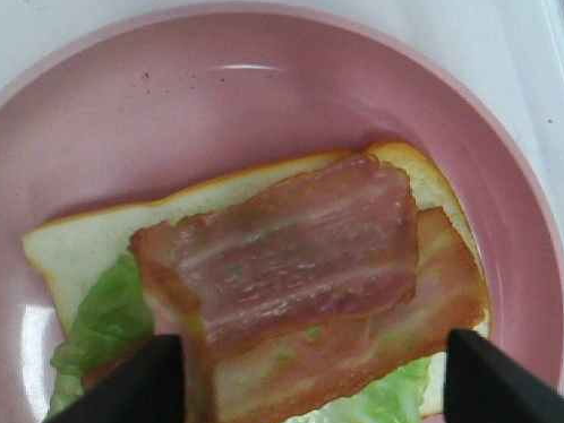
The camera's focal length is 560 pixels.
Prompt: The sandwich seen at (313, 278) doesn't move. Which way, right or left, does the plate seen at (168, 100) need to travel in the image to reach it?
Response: right

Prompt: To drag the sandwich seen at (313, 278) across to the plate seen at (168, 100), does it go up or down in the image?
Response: up

